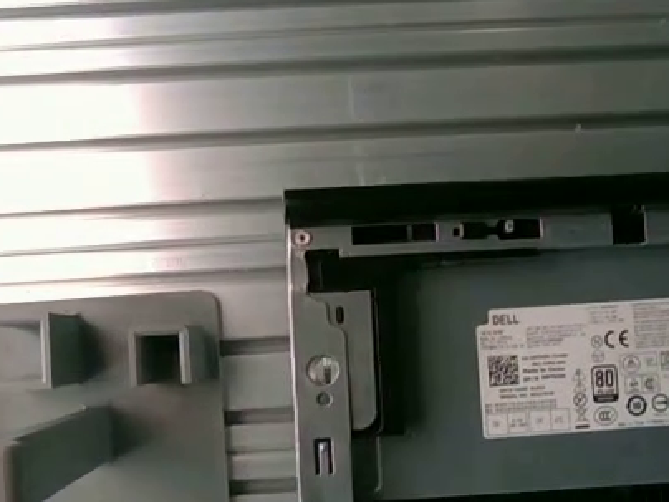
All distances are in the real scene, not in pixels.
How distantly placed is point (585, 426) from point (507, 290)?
52 millimetres

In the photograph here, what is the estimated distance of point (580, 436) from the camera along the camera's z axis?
0.702 feet

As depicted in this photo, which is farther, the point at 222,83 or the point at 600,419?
the point at 222,83

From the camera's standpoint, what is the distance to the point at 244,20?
39.2 centimetres

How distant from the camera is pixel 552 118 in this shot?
15.44 inches

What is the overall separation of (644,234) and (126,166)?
27.6 centimetres

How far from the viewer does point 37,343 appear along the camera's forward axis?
14.00 inches

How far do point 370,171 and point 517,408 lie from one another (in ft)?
0.652

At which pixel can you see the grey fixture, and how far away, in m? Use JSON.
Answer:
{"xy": [24, 406], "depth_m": 0.351}

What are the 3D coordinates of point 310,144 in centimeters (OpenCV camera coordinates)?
(-1.4, -6.0, 38.4)

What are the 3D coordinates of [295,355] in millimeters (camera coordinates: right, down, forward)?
(-12, 32, 200)

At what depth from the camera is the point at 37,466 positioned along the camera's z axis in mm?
240

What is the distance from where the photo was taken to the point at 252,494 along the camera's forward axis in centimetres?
35.7

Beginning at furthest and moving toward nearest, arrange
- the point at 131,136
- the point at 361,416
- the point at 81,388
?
1. the point at 131,136
2. the point at 81,388
3. the point at 361,416

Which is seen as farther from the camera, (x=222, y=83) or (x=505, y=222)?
(x=222, y=83)

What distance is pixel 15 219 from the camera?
372 mm

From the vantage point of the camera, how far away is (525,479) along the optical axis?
21.2cm

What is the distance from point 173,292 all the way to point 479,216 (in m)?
0.210
